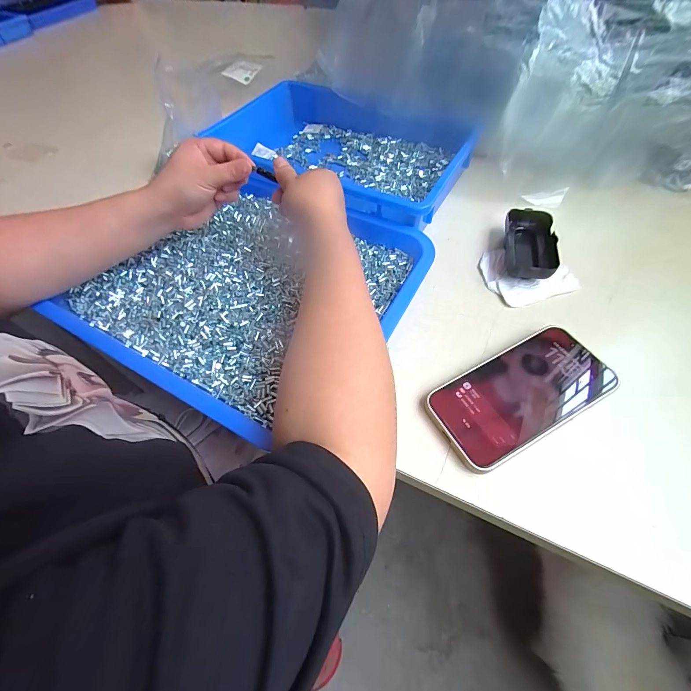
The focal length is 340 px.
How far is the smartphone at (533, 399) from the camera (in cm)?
30.5
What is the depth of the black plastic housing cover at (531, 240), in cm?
39.7
